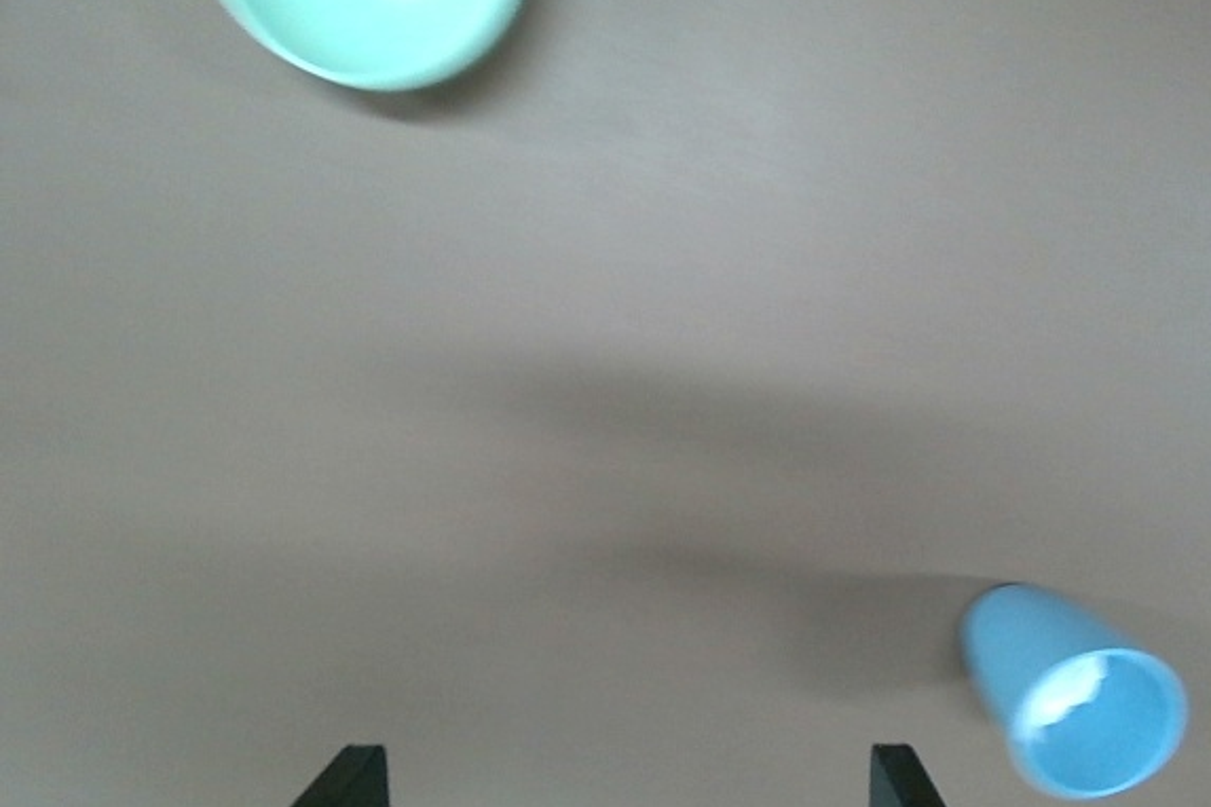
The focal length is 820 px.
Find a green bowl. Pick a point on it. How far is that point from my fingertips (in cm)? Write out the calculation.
Where the fingertips would meet: at (631, 762), depth ≈ 16.4 cm
Green bowl: at (370, 1), depth ≈ 38.2 cm
Ahead = object depth − fingertip depth = 38.2 − 16.4 = 21.8 cm
Right of the fingertips ≈ -13.6 cm
Down from the fingertips ≈ -27.5 cm
Distance = √(ahead² + right² + down²) = √(21.8² + (-13.6)² + (-27.5)²) = 37.6 cm
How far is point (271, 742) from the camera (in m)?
0.49
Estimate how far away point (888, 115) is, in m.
0.41
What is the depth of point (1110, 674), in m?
0.42
